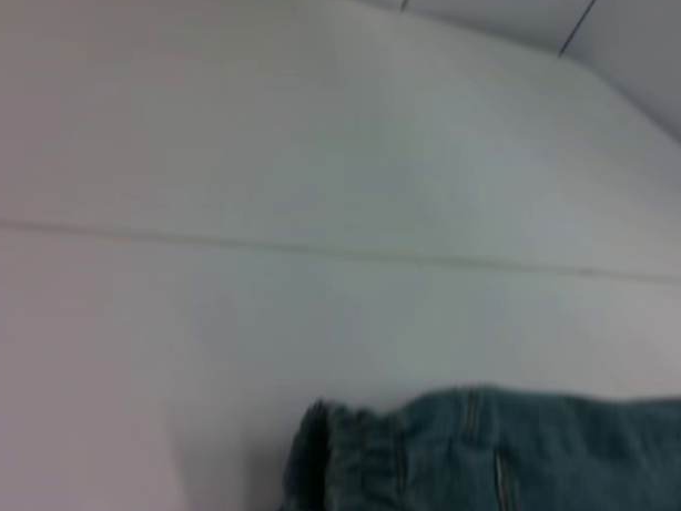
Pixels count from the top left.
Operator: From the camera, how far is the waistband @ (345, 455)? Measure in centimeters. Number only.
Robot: 29.4
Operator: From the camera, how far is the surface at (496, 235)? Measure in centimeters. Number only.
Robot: 57.9
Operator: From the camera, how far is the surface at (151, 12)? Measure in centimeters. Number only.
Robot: 65.4
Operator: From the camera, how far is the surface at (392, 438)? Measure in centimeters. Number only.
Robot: 31.2
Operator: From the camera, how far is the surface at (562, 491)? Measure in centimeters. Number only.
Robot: 35.5
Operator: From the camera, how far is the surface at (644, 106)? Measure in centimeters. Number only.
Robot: 111.8
